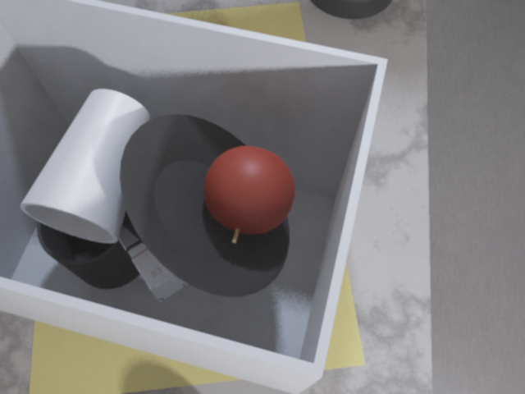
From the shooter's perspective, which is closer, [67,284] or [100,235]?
[100,235]

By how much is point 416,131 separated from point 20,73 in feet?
1.316

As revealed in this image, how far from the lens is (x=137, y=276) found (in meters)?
0.486

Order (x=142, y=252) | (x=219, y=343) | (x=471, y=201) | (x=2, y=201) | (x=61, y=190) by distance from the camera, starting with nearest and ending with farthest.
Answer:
(x=219, y=343), (x=61, y=190), (x=142, y=252), (x=2, y=201), (x=471, y=201)

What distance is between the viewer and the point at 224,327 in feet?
1.528

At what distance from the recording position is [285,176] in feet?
1.101

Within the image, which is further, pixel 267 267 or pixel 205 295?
pixel 205 295

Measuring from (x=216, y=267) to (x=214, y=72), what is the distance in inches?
5.74

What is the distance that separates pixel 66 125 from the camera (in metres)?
0.520

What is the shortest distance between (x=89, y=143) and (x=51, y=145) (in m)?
0.195

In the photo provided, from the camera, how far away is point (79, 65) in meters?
0.415

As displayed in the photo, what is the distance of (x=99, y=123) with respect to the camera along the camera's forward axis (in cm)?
33.9

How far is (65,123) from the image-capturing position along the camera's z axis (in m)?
0.516

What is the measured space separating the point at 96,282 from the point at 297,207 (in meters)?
0.209

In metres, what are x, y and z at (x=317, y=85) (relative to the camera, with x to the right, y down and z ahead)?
(0.039, -0.080, 0.356)

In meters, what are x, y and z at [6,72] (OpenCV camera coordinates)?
(-0.211, -0.102, 0.409)

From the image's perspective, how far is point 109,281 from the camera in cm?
46.0
